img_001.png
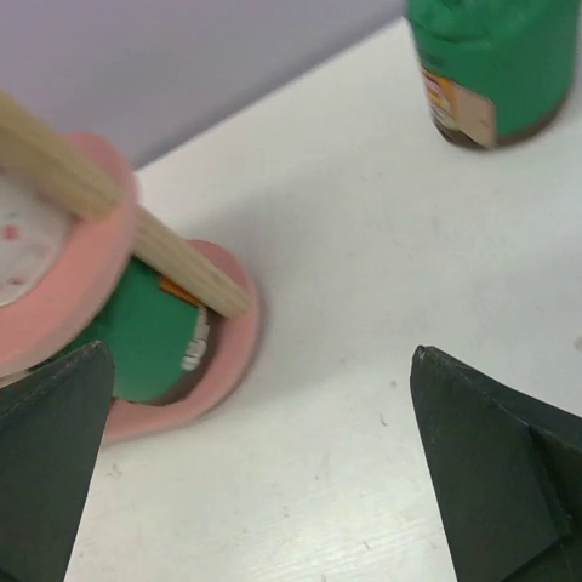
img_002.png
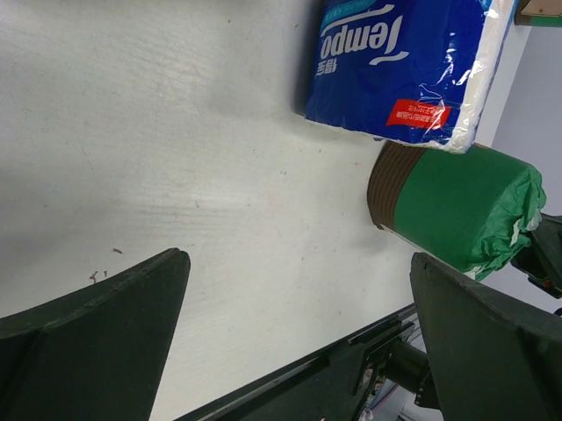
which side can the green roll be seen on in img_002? right
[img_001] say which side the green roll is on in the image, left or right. right
